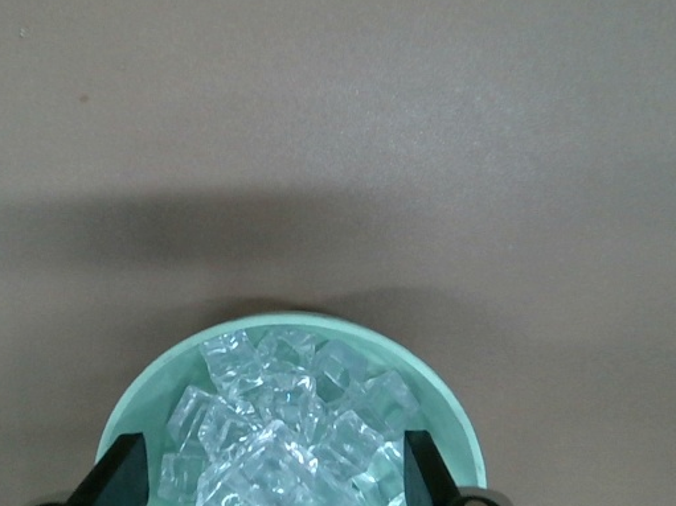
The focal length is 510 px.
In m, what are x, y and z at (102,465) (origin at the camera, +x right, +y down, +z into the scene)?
(-0.060, 0.055, 0.126)

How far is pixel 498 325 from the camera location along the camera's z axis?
222 mm

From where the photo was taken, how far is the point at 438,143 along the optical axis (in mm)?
211

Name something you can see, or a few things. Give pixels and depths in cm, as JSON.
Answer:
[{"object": "mint-green bowl", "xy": [140, 400], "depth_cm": 17.1}]

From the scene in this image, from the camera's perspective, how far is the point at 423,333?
222mm

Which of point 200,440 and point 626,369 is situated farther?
point 626,369

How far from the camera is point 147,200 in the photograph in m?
0.208

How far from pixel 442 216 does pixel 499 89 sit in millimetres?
55

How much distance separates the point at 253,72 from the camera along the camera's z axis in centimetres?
20.3

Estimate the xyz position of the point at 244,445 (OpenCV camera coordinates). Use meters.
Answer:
(-0.037, 0.077, 0.200)

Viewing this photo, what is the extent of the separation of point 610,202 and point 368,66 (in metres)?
0.114

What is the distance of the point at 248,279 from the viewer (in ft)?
0.704

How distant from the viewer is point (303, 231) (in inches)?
8.38

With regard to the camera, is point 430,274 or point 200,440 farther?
point 430,274

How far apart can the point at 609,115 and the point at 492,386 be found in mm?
122

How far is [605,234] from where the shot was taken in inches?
8.62

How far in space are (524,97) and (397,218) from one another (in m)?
0.070
